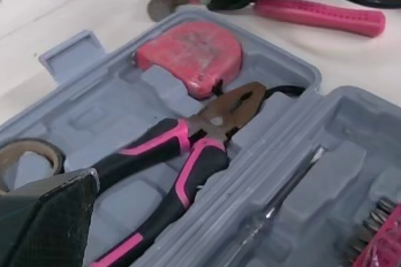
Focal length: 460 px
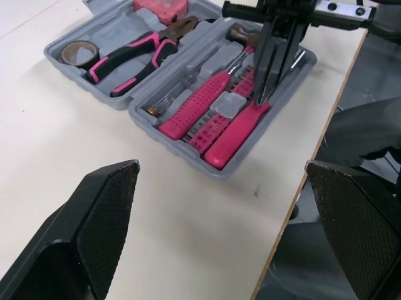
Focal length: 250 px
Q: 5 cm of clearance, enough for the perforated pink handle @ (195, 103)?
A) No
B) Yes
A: B)
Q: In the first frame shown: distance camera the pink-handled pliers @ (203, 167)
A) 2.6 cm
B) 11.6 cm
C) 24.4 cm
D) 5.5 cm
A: C)
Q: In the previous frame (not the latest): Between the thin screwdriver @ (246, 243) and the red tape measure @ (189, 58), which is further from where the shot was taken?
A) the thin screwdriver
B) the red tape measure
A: B)
